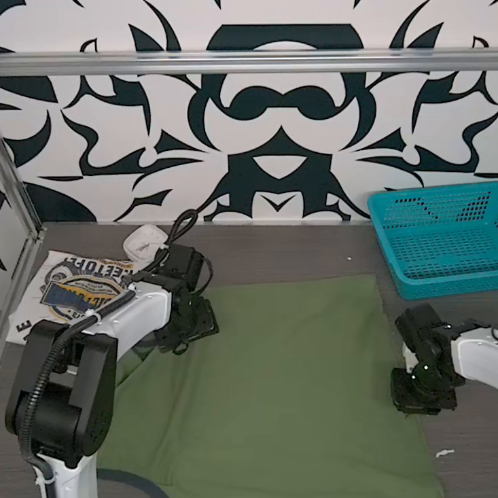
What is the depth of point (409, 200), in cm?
116.7
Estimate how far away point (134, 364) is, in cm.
96.7
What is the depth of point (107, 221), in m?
1.281
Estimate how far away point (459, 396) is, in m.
0.843
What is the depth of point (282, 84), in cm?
101.7
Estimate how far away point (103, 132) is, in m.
1.092
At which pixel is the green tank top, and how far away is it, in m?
(297, 403), 0.945 m
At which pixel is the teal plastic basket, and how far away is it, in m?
(477, 236), 1.217 m
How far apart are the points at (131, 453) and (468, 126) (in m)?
0.928
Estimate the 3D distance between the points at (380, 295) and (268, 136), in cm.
41.5
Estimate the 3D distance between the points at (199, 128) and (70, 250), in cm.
39.1
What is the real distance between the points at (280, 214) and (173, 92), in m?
0.390
